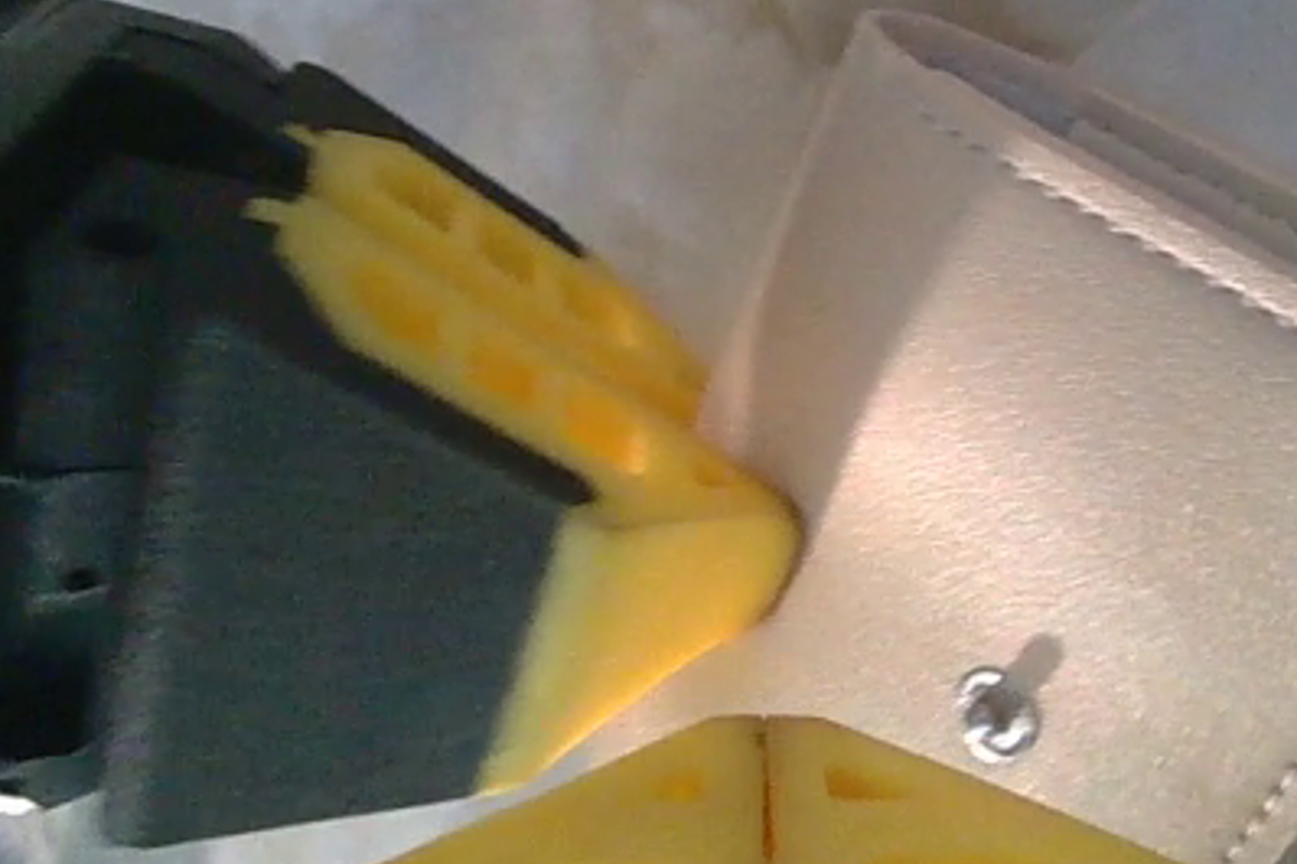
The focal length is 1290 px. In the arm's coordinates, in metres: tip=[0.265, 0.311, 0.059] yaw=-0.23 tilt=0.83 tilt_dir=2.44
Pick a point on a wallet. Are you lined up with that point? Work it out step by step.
Wallet: pixel (1217, 506)
Where the gripper would land if lowered vertically: (1032, 645)
Gap right in the picture ≈ 0.018 m
Gap up in the picture ≈ 0.016 m
Picture right, in the arm's axes = (cos(yaw), sin(yaw)) = (cos(-0.23), sin(-0.23)) = (0.974, -0.228)
Picture up, in the arm's axes = (-sin(yaw), cos(yaw)) = (0.228, 0.974)
Move = gap right × picture right + gap up × picture up = 0.018 × (0.974, -0.228) + 0.016 × (0.228, 0.974) = (0.021, 0.011) m
Goal = tip + move = (0.265, 0.311) + (0.021, 0.011) = (0.286, 0.322) m
Length of the move = √(0.021² + 0.011²) = 0.024 m
Lined up (within 0.02 m)? 0.024 ≥ 0.02, so no
